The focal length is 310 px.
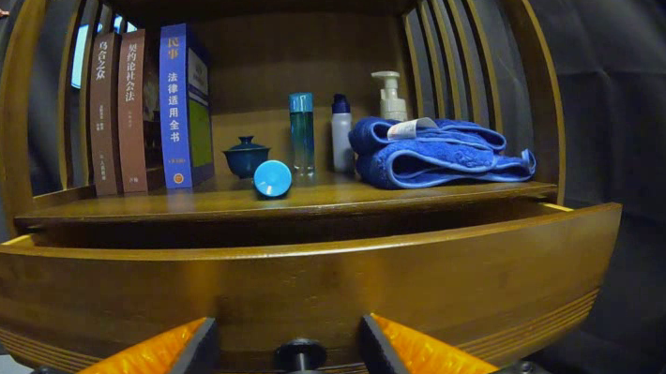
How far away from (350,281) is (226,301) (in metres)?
0.06

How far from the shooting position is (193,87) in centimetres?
39.7

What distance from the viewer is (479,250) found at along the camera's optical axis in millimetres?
156

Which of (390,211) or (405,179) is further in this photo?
(405,179)

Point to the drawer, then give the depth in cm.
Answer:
[290,288], 13.7 cm

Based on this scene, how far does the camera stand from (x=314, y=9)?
0.52 metres

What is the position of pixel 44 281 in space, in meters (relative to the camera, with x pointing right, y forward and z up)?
(-0.166, 0.111, -0.063)

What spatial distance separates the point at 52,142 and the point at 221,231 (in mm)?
993

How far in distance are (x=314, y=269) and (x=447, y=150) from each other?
0.20 m

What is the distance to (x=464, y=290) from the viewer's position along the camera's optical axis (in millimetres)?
157

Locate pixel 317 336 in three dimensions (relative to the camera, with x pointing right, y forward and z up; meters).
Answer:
(-0.006, 0.142, -0.088)

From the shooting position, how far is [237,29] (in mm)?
509

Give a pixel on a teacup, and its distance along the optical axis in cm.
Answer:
(246, 156), 42.8 cm

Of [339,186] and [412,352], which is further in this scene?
[339,186]

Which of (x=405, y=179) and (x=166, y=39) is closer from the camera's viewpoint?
(x=405, y=179)

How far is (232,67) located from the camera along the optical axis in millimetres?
519

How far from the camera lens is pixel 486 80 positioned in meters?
0.34

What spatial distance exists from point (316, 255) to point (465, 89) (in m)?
0.39

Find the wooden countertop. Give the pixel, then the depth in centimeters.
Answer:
(205,206), 22.5 centimeters

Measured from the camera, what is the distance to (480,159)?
0.28 metres
